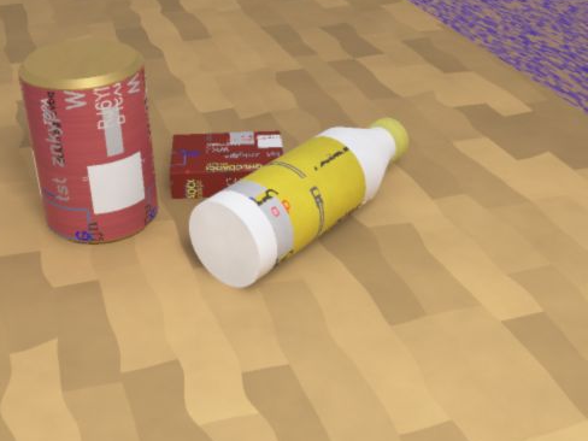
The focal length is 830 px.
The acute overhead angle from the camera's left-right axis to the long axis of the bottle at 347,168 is 52 degrees.
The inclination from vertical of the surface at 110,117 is 0 degrees.
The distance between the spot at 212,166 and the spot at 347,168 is 103 mm.
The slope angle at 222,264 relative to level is 90 degrees.
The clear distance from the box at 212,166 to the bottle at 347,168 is 10 mm.
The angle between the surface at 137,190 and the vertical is 0 degrees.
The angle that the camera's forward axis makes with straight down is 58 degrees.
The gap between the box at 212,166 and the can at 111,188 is 12 mm.
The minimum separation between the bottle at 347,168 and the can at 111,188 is 50 mm.
